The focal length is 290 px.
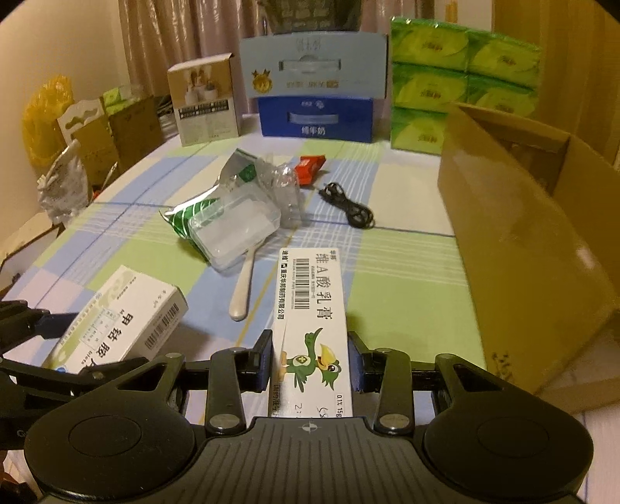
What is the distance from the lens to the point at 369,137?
49.6cm

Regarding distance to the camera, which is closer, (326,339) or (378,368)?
(378,368)

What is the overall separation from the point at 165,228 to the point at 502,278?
1.230 feet

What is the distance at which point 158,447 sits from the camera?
44 mm

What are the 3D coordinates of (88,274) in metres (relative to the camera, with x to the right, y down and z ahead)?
(-0.279, 0.007, 0.290)

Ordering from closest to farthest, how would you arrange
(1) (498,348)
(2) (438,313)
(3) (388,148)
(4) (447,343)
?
(1) (498,348) → (4) (447,343) → (2) (438,313) → (3) (388,148)

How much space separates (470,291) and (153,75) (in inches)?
81.78

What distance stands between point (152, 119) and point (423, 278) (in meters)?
1.46

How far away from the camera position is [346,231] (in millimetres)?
320

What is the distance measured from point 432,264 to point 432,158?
0.28m

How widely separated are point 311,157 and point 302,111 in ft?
0.56

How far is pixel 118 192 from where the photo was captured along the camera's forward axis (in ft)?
1.46

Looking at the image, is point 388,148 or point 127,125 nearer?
point 388,148

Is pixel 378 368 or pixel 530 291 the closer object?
pixel 378 368

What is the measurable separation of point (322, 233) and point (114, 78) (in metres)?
2.10

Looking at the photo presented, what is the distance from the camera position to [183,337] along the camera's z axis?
22.4cm

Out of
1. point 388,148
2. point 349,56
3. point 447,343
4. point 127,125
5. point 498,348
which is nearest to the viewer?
point 498,348

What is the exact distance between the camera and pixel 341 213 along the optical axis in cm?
34.4

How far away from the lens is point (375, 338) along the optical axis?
0.716 feet

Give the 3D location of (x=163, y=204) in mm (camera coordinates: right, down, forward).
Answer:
(-220, -98, 395)

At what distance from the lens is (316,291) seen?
14.8 centimetres

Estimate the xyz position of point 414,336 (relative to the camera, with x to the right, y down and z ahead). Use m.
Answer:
(0.084, 0.054, 0.216)

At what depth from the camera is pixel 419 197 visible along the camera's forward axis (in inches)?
14.30
